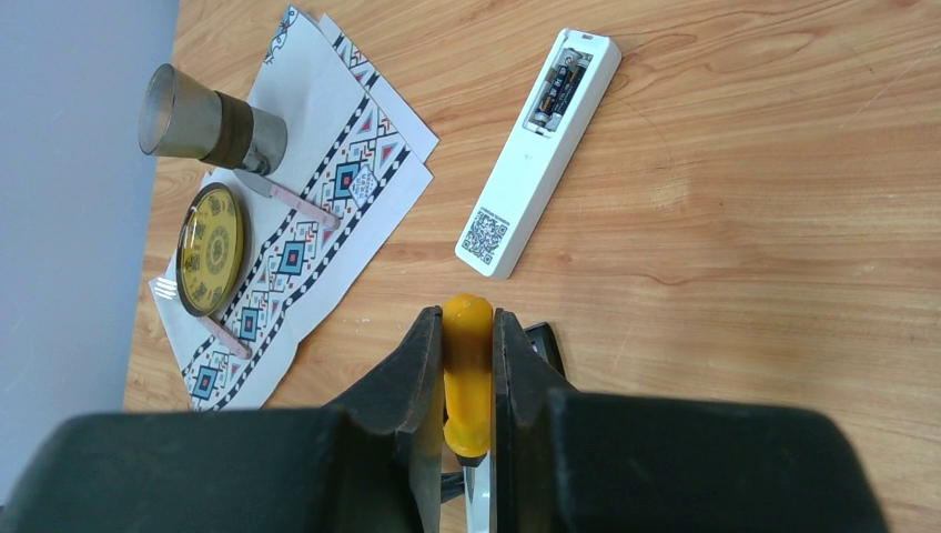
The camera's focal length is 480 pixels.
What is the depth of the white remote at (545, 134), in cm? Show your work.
Physical size ≈ 14.6 cm
Edge pixels: (478, 270), (595, 36)
Size in pixels = √((595 − 478)² + (270 − 36)²) = 262 px
Depth = focal length × physical size ÷ size in pixels = 480 × 14.6 ÷ 262 = 26.7 cm
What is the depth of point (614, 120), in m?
0.267
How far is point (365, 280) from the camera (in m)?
0.384
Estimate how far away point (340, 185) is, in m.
0.418
